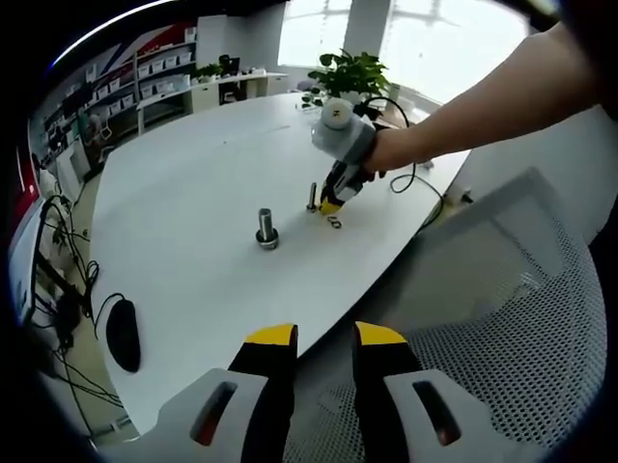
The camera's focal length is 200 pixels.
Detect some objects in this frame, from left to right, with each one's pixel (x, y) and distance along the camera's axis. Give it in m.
1. white desk: [202, 221], 0.333 m
2. silver metal bolt: [266, 235], 0.295 m
3. green potted plant: [354, 79], 0.759 m

